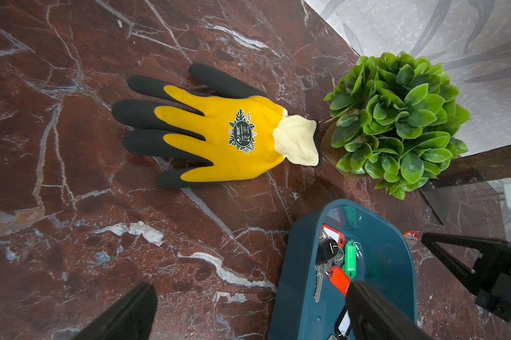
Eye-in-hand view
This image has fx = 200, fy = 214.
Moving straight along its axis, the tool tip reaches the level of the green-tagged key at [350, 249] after 15.0 cm.
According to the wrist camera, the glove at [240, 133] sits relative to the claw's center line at 2.7 cm up.
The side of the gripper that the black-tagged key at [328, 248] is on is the right.
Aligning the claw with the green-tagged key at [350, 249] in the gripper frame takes 14.2 cm right and 12.6 cm down.
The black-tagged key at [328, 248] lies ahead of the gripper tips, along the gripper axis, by 14.0 cm.
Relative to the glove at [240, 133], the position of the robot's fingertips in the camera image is lower.
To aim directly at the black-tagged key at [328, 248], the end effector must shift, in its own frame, down.
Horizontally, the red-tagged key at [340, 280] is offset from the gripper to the right.
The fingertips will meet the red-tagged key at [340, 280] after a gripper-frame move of 12.1 cm right, 14.9 cm down and 12.1 cm forward.
